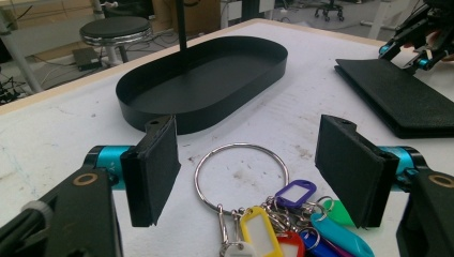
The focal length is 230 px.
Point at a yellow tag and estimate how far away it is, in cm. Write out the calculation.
Location: (257, 230)
Edges: (244, 240), (272, 229)
Apparent size = sqrt((272 - 244)^2 + (240 - 229)^2) = 30 px
Actual size: about 2.1 cm
Depth = focal length * actual size / apparent size = 230 * 2.1 / 30 = 16.1 cm
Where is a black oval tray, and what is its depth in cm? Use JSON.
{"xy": [194, 85], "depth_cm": 36.0}
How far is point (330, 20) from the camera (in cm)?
303.0
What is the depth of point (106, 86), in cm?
36.0
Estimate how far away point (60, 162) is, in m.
0.24
